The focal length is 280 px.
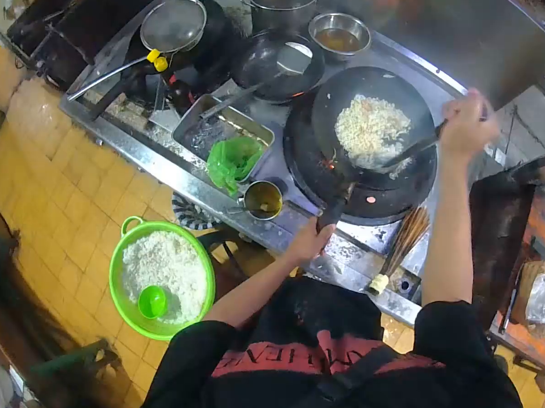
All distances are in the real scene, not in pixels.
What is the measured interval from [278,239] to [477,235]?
853 millimetres

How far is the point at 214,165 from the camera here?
2.222ft

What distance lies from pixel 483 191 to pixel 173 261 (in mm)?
1216

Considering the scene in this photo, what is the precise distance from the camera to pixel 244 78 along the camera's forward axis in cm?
82.6

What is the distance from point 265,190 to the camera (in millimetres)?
772

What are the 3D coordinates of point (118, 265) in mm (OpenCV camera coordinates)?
(-490, 181, 777)

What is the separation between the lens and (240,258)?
4.619 ft

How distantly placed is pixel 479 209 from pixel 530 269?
0.444 m

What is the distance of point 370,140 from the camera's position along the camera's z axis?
2.500 ft

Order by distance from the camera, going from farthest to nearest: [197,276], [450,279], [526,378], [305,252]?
[526,378] > [197,276] > [305,252] > [450,279]

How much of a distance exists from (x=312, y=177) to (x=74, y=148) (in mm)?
1637

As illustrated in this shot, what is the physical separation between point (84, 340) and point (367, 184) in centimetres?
170.8

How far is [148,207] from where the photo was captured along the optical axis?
141.4cm

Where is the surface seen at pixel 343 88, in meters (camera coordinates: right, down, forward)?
(0.197, -0.336, 0.747)

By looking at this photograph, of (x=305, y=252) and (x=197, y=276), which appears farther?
(x=197, y=276)

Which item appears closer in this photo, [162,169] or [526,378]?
[162,169]

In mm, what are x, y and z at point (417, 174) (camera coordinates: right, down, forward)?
(403, -87, 715)

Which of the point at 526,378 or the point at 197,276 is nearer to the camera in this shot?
the point at 197,276

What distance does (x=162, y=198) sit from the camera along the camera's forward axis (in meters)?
1.412

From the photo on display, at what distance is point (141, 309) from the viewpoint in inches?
31.76

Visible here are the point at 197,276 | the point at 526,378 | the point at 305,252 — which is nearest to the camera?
the point at 305,252

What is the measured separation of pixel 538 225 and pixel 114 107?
1527 millimetres

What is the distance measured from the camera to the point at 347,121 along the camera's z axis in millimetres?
761
